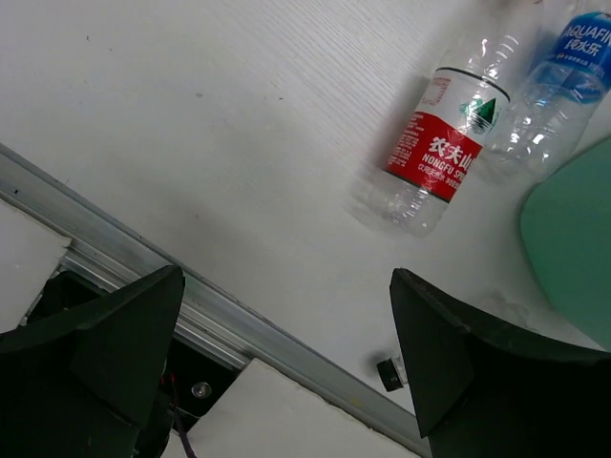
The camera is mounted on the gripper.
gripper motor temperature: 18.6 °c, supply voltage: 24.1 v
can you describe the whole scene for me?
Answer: the camera is looking down at a white surface with some clear plastic bottles lying toward the right, plus a green object at the edge. a metal rail runs diagonally across the lower left, with a dark gap beside it. two black gripper fingers poke in from the bottom.
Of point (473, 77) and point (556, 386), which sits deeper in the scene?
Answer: Point (473, 77)
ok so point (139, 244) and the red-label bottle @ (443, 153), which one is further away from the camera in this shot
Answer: Point (139, 244)
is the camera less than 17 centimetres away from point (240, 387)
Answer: No
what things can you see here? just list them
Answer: plastic bottles, a green object, a white surface, a metal rail, black gripper fingers
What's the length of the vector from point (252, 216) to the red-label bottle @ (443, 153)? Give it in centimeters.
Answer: About 17.1 centimetres
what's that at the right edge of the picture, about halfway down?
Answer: it's a smooth, plain green object that's partly cut off by the edge of the photo.
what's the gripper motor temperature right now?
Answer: the gripper motor is at 18.6 °c.
